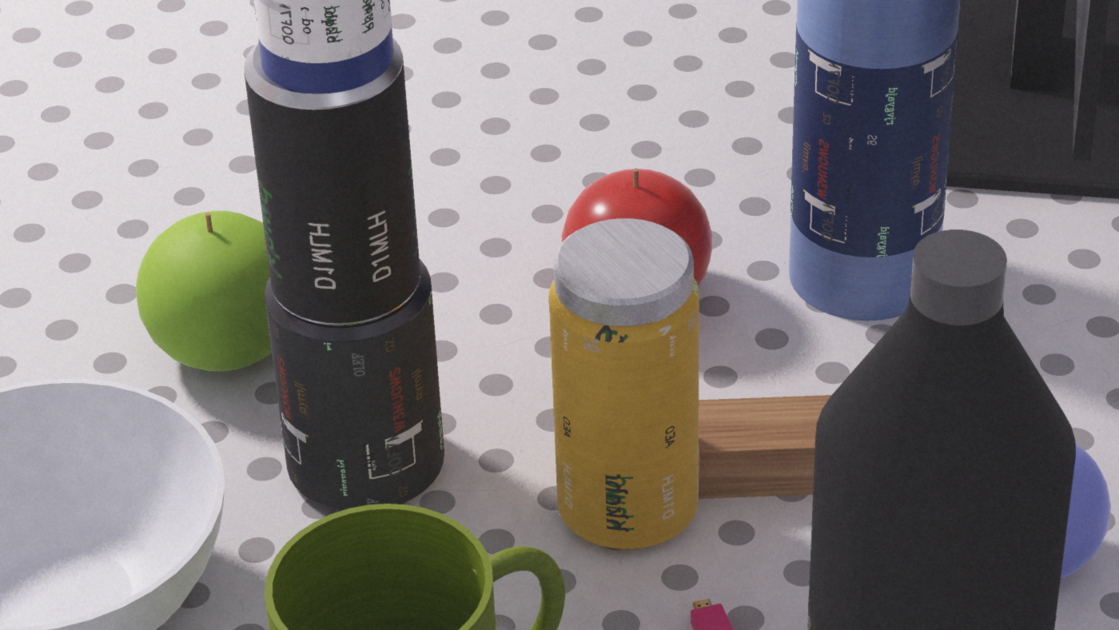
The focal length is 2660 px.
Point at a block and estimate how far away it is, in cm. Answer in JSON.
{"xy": [758, 446], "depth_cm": 120.9}
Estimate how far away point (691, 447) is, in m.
1.177
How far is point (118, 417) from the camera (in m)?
1.208
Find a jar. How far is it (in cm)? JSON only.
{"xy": [625, 383], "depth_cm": 113.1}
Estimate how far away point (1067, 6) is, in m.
1.518
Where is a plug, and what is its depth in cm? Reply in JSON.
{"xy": [709, 616], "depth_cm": 115.5}
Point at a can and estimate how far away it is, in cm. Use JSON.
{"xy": [336, 195], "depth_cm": 110.7}
